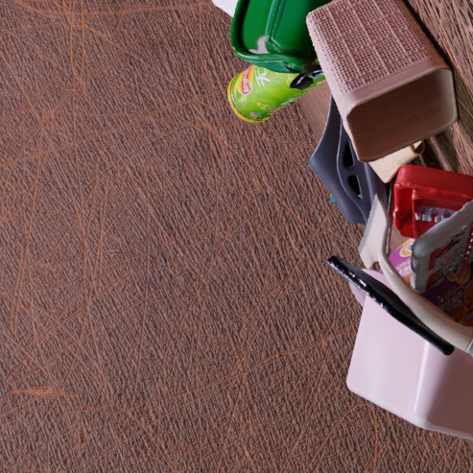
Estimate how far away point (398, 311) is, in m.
0.805
